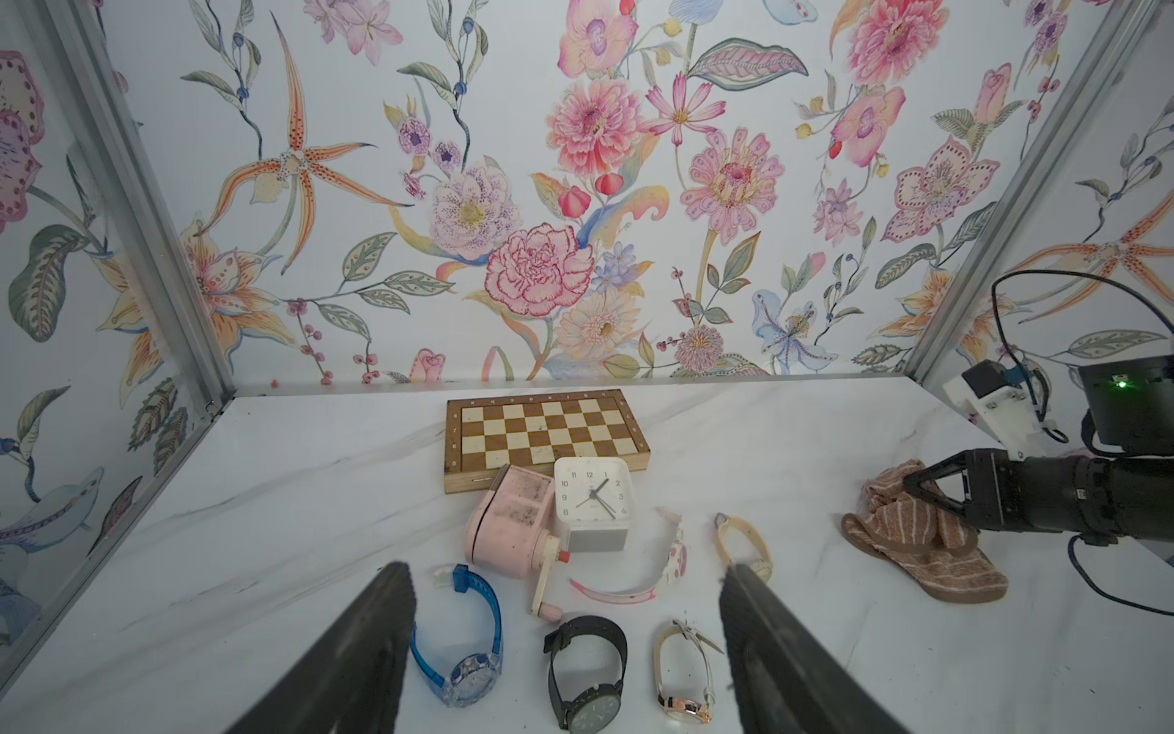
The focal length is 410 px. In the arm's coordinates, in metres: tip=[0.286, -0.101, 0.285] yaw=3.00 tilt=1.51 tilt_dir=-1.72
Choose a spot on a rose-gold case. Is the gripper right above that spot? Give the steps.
Rose-gold case: at (689, 710)
Going straight down, the gripper lands: below the picture
Error right in the picture ≈ 0.108 m
Error up in the picture ≈ 0.080 m
Picture right, in the arm's axes = (cos(yaw), sin(yaw)) = (cos(3.00), sin(3.00)) = (-0.990, 0.141)
Picture up, in the arm's axes = (-sin(yaw), cos(yaw)) = (-0.141, -0.990)
Move = error right · picture right + error up · picture up = 0.108 · (-0.990, 0.141) + 0.080 · (-0.141, -0.990) = (-0.118, -0.064) m
Target = tip + move = (0.286, -0.101) + (-0.118, -0.064) = (0.168, -0.165) m
Distance to move = √((-0.118)² + (-0.064)²) = 0.134 m
Lined up (within 0.02 m)? 0.134 ≥ 0.02, so no
